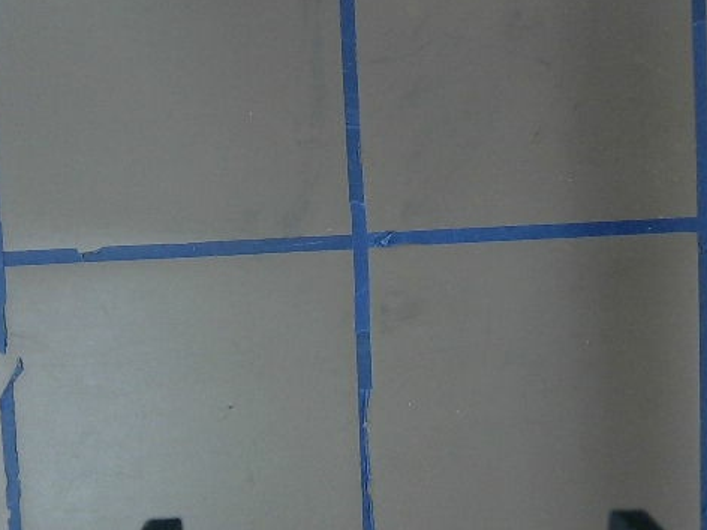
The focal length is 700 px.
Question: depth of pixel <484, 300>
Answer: 18.9 inches

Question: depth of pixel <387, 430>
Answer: 19.0 inches

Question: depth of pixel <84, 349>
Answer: 18.6 inches

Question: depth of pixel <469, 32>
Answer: 18.6 inches

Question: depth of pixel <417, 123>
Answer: 18.7 inches

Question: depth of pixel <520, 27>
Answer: 18.6 inches

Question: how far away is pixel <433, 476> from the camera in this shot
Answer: 19.1 inches

